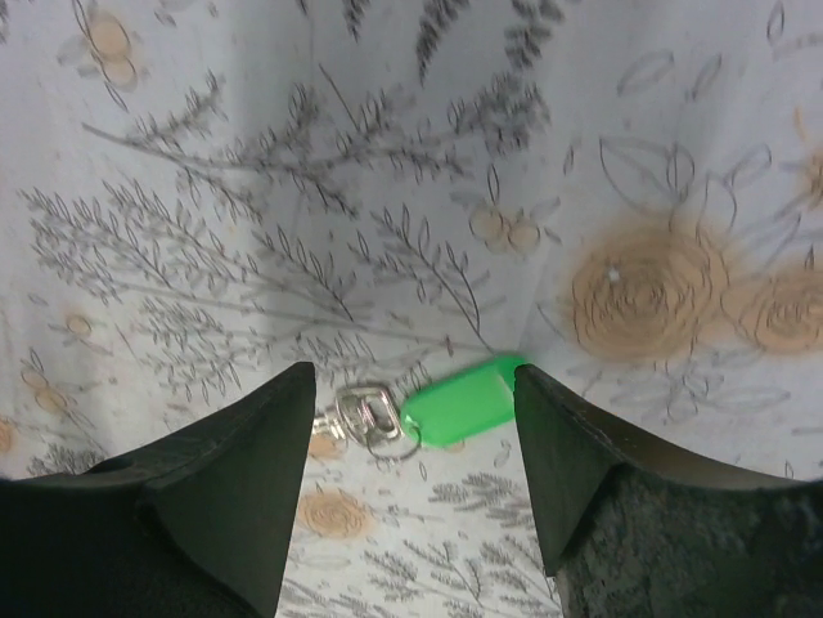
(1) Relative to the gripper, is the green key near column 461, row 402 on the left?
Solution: no
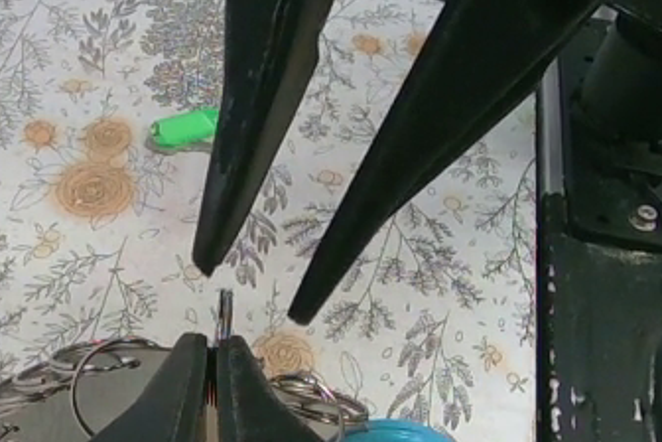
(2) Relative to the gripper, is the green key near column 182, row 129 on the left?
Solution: yes
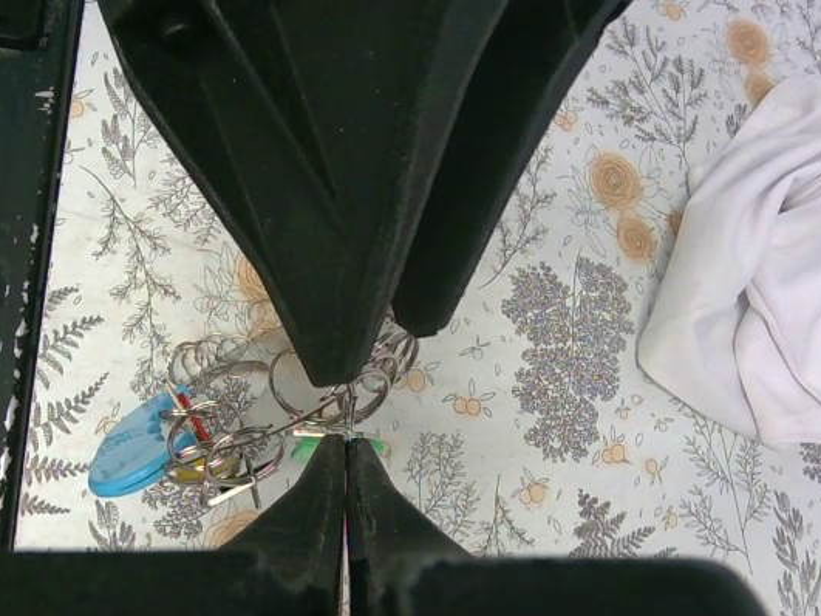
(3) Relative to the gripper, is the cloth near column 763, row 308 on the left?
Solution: no
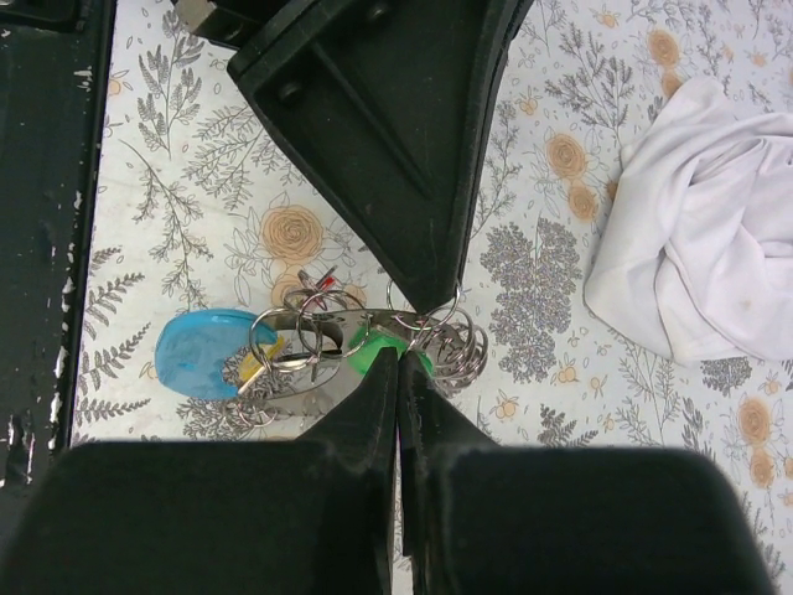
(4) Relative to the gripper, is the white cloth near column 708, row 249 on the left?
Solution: no
